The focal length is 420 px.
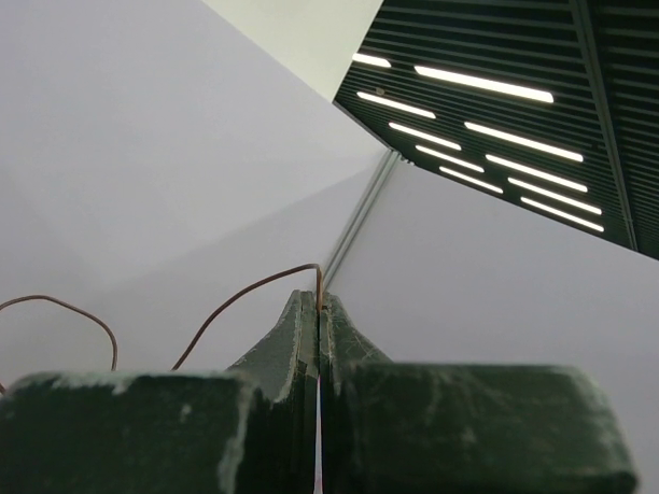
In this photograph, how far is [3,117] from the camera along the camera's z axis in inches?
23.08

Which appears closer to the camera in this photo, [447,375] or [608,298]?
[447,375]

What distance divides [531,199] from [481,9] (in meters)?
2.91

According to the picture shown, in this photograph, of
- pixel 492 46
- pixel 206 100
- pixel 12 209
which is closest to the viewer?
pixel 12 209

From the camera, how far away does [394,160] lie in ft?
3.78

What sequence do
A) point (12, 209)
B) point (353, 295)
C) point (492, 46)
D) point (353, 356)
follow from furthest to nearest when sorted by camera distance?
point (492, 46), point (353, 295), point (12, 209), point (353, 356)

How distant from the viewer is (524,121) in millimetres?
3584

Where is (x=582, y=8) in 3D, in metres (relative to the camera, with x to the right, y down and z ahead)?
(1.273, -1.206, 2.133)

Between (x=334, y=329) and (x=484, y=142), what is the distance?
4.67 m

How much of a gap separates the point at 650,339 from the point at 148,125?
0.96 meters

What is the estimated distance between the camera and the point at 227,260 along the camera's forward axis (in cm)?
95.9

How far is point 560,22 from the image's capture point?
7.687 feet

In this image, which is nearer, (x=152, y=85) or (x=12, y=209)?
(x=12, y=209)

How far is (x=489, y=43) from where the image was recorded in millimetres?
2859

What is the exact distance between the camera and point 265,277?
41.74 inches

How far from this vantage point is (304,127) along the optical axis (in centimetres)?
94.7

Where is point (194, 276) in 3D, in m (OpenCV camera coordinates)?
(-0.293, 0.063, 0.914)

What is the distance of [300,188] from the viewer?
1.01 metres

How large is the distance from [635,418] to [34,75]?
1.10 m

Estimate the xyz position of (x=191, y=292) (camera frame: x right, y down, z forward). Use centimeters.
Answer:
(-30.4, 9.9, 92.5)

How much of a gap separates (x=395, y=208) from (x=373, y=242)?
10.9cm

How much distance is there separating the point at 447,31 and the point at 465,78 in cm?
57.9

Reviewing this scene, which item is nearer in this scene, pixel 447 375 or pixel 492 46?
pixel 447 375
